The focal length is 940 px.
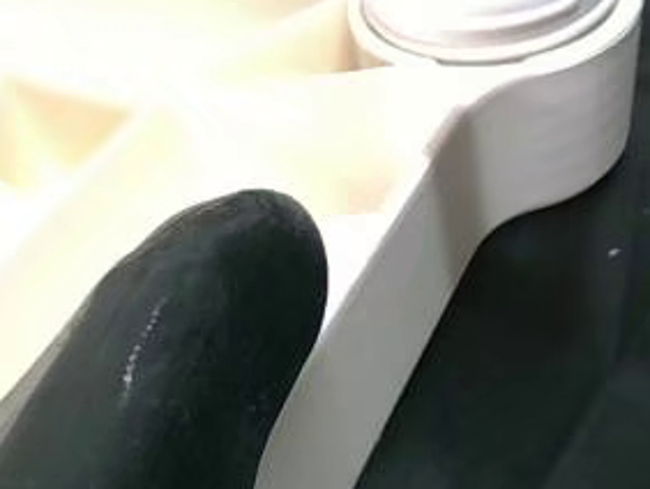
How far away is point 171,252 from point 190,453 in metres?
0.019

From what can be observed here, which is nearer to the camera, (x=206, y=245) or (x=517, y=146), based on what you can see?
(x=206, y=245)

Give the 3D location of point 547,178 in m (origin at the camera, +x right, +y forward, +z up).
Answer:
(0.040, 0.164, 0.012)

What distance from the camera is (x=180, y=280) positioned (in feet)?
0.254

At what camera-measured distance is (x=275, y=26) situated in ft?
0.588

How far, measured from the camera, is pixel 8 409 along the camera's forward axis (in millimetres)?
69

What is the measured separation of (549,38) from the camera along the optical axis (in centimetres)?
14.8

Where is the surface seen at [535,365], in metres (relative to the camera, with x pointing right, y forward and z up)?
(0.033, 0.147, -0.019)

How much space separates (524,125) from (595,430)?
51mm

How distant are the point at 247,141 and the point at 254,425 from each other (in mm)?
83

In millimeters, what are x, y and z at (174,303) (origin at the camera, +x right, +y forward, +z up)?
(-11, 75, -4)

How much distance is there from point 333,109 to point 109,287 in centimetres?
8.1

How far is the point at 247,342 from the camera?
0.266ft

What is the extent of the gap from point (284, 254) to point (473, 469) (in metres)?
0.059

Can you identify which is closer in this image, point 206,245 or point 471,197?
point 206,245

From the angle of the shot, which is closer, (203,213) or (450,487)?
(203,213)

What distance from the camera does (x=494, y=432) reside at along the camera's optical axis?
139 millimetres

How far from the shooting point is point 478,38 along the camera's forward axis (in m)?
0.149

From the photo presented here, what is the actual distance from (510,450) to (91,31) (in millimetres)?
129

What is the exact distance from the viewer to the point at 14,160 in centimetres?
19.2

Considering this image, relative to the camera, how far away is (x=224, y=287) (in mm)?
79
